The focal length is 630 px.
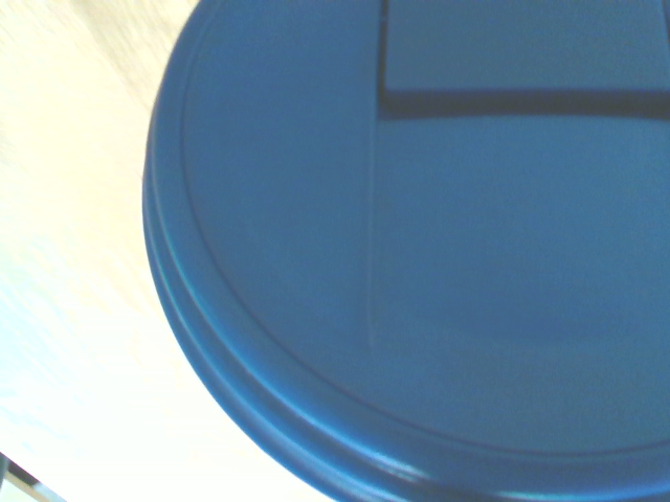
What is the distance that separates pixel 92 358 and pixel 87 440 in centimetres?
8.5

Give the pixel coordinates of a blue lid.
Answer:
[419, 241]

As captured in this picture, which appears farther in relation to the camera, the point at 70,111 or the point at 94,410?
the point at 94,410

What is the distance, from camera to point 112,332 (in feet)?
1.371

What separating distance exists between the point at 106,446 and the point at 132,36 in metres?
0.313

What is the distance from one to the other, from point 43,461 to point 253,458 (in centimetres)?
16.1

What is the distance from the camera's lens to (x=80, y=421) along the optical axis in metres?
0.459

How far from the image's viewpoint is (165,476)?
0.522m

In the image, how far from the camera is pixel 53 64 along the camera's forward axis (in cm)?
31.3

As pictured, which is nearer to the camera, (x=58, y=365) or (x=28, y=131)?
(x=28, y=131)

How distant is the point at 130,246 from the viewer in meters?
0.383

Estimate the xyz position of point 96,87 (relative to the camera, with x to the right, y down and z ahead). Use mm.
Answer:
(-121, -80, 324)

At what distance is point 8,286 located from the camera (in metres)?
0.378

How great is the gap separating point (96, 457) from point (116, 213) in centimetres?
22.2

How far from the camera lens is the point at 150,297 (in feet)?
1.342

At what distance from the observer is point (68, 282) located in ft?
1.273

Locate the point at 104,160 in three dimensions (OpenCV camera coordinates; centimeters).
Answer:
(-12.6, -4.6, 34.8)
